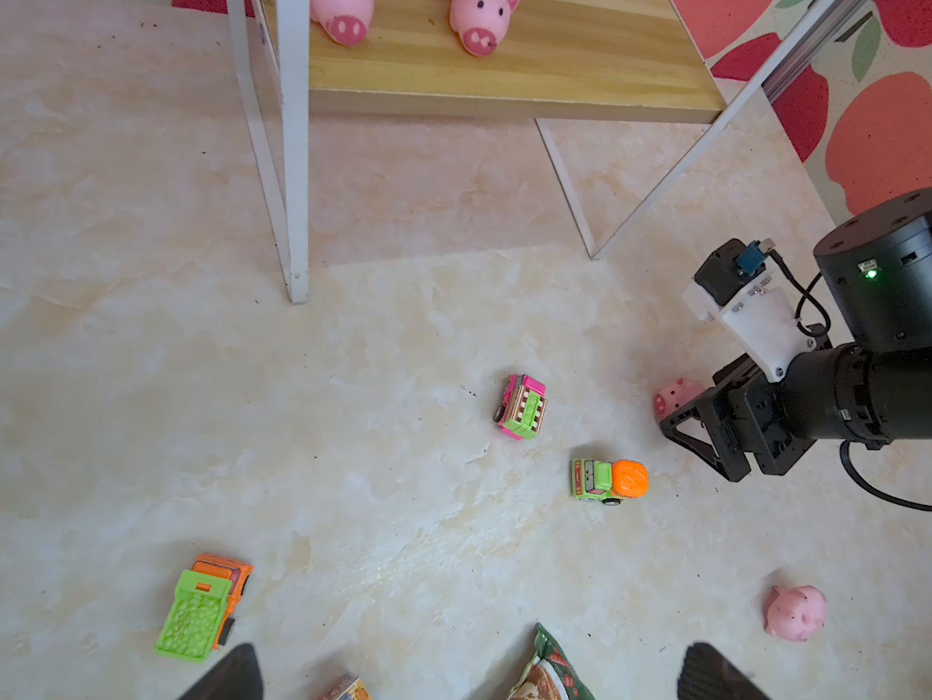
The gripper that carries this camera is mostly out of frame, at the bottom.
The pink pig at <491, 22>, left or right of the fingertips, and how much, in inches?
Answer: Right by 0.5 inches
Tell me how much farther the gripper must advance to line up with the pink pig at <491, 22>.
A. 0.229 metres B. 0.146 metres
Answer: A.
